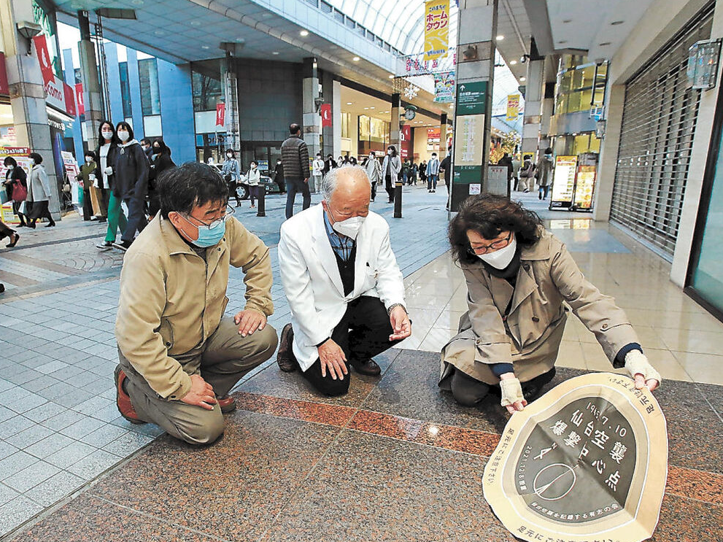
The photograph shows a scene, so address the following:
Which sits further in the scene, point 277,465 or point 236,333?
point 236,333

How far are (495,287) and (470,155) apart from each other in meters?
8.77

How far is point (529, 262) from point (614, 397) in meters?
0.76

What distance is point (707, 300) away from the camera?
4.44 m

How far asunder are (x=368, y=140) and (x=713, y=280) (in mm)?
37275

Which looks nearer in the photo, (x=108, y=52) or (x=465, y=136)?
(x=465, y=136)

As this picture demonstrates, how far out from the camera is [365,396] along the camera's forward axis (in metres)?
2.73

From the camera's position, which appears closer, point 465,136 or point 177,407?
point 177,407

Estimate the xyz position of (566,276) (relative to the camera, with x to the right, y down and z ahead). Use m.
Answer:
(0.91, 0.02, 2.20)

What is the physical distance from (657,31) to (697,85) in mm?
2981

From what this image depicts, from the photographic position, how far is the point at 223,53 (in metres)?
21.1

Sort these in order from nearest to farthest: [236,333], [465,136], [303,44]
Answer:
1. [236,333]
2. [465,136]
3. [303,44]

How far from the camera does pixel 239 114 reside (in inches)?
894

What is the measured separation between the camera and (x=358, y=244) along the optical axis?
2.70 m

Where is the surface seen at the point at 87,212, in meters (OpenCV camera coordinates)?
(-6.61, -1.40, 11.44)

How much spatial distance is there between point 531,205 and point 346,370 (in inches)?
593

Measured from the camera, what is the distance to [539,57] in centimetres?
2077

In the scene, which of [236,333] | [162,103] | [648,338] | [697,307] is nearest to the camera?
[236,333]

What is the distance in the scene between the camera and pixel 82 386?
280 centimetres

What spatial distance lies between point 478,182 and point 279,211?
541 centimetres

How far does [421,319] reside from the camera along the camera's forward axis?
13.5ft

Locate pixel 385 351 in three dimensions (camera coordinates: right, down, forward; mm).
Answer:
(166, 564, 3380)

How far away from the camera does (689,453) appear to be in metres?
2.19
